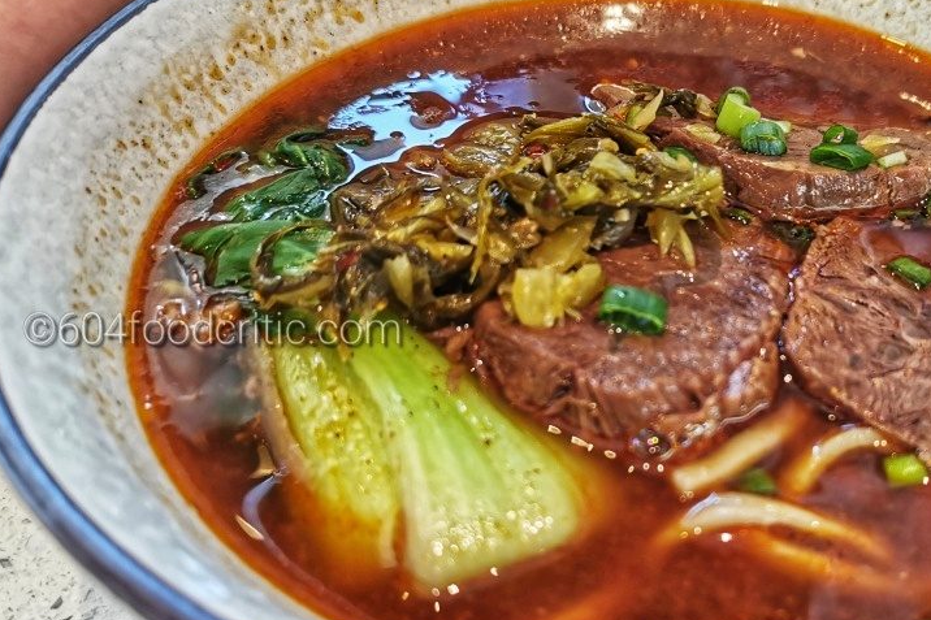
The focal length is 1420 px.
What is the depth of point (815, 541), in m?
0.232
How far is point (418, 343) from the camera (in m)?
0.246
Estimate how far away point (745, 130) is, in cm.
28.6
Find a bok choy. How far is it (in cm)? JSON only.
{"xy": [418, 458], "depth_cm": 23.2}
